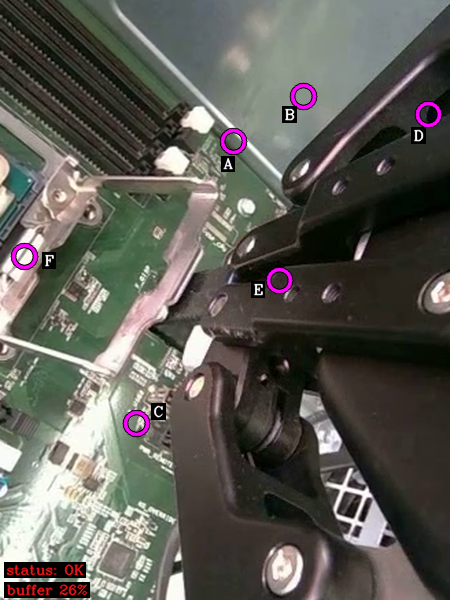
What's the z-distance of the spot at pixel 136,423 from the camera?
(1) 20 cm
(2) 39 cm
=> 1
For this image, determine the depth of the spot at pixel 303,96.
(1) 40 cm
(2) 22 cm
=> 2
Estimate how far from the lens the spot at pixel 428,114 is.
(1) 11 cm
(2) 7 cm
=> 1
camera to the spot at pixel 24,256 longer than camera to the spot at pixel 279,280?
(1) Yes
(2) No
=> 1
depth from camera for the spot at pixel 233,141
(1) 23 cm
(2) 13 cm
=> 1
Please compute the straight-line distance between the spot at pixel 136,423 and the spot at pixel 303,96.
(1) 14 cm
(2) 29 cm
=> 1
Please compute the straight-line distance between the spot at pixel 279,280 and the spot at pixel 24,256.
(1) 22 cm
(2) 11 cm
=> 2
